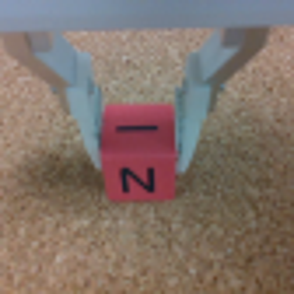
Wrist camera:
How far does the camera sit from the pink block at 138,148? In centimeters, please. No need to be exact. From the viewpoint of this photo, the pink block at 138,148 is 16 centimeters away.
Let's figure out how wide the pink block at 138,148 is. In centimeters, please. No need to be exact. The width of the pink block at 138,148 is 3 centimeters.
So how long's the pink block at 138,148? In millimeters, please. Measured along its longest side, the pink block at 138,148 is about 45 millimeters.
